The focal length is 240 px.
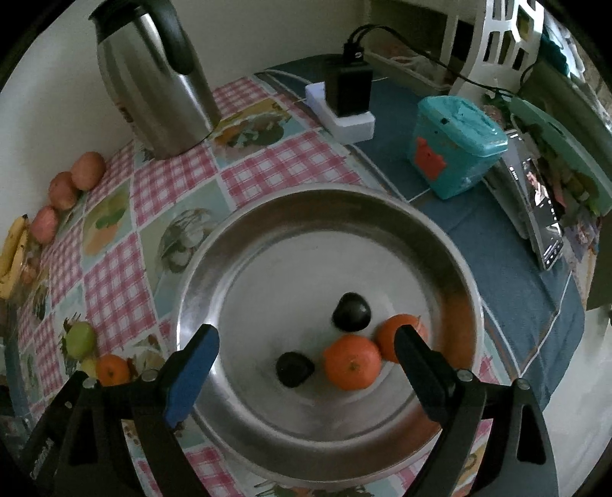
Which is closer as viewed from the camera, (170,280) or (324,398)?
(324,398)

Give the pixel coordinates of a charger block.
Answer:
(348, 103)

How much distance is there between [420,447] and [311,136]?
32.0 cm

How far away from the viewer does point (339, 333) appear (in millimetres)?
176

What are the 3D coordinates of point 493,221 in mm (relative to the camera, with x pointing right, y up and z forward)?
(210, 46, 197)

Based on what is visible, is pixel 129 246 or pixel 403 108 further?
pixel 403 108

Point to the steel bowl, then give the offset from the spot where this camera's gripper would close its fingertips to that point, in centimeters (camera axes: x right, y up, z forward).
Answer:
(267, 213), offset (-3.2, 7.7, 6.1)

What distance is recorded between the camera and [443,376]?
0.066 metres

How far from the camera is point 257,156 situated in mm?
247

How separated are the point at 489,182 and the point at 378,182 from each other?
0.158 m

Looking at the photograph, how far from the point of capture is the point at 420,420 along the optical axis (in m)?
0.131

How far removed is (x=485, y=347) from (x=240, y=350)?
0.704ft

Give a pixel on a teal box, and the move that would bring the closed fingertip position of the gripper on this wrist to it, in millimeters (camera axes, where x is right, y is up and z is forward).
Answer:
(454, 152), offset (126, 130, 24)

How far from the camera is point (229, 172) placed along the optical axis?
242mm

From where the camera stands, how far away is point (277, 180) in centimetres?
23.1

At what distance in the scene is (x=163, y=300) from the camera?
0.650 feet

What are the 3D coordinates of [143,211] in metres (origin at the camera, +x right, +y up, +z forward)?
(-0.203, 0.064, 0.239)

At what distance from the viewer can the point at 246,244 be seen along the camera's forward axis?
19.5cm

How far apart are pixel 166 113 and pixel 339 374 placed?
13.12 inches

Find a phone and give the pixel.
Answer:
(542, 213)

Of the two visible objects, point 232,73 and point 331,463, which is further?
point 232,73
